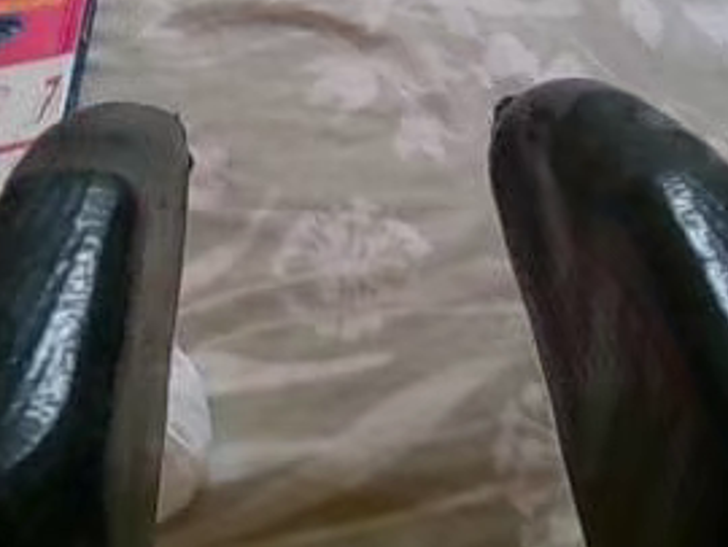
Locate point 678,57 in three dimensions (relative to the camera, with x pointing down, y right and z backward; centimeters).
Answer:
(-9.7, 14.1, -49.0)

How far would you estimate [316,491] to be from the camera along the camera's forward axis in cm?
36.5

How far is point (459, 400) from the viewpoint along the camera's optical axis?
15.16 inches

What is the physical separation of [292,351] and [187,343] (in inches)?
1.43

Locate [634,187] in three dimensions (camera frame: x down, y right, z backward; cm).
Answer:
(-0.6, 1.8, -7.4)

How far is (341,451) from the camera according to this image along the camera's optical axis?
36.9 centimetres

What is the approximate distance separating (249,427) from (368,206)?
4.00 inches

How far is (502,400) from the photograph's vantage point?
389 millimetres

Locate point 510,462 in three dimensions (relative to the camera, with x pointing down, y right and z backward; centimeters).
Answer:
(6.4, 4.9, -38.3)

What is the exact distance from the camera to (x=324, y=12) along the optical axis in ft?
1.561

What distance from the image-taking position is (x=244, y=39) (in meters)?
0.460

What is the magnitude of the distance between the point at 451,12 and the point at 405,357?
180mm

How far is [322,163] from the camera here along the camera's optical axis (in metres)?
0.429

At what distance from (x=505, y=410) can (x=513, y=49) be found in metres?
0.174

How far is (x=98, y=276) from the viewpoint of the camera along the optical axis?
6.5 cm

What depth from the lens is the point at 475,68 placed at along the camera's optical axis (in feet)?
1.545
